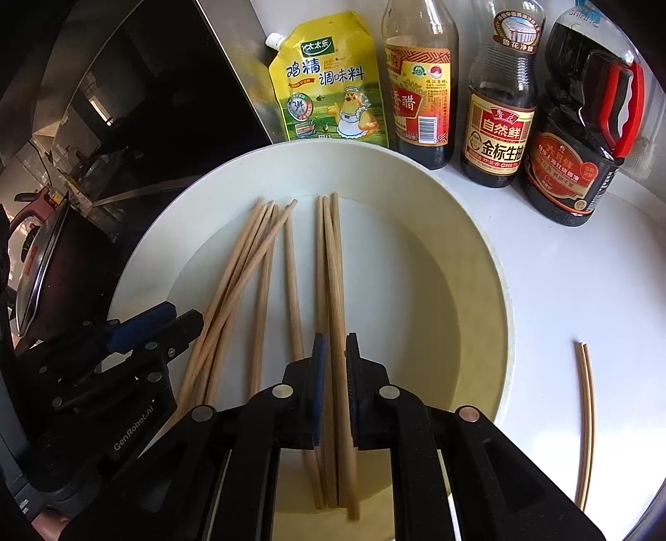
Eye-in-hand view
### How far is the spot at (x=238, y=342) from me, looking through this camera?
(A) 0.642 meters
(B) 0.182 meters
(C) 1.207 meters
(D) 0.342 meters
(B) 0.182 meters

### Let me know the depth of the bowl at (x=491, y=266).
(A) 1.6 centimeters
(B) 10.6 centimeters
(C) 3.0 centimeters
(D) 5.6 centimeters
(B) 10.6 centimeters

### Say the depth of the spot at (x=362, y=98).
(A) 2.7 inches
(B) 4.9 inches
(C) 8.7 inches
(C) 8.7 inches

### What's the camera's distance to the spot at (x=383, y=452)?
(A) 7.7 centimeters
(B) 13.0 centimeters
(B) 13.0 centimeters

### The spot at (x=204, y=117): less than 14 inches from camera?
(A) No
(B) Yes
(B) Yes

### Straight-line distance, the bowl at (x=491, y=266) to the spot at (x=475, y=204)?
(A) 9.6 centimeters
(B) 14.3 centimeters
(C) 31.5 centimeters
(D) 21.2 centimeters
(B) 14.3 centimeters

